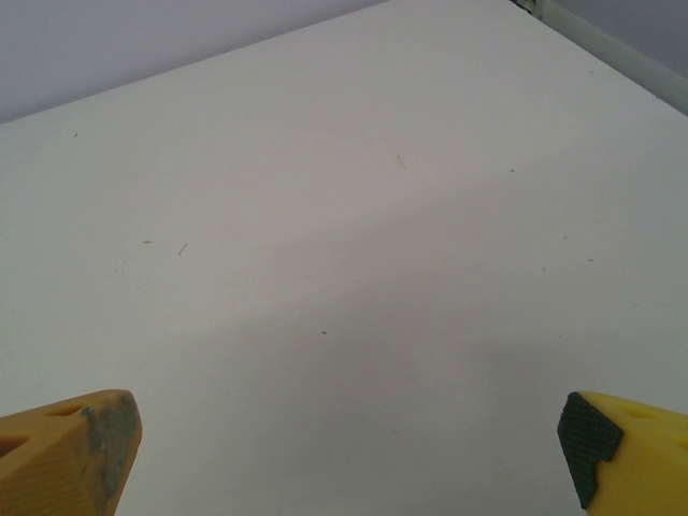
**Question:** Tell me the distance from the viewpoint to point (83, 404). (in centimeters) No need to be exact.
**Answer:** Point (83, 404) sits about 8 centimeters away.

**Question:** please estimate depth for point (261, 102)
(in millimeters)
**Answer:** Roughly 324 millimeters.

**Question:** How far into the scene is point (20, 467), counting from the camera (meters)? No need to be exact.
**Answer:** Maybe 0.06 meters.

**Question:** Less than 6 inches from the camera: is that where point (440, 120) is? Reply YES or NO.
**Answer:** NO

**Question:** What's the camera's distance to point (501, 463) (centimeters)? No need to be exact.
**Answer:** Its depth is about 14 centimeters.

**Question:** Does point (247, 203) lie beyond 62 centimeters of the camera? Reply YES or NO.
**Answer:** NO

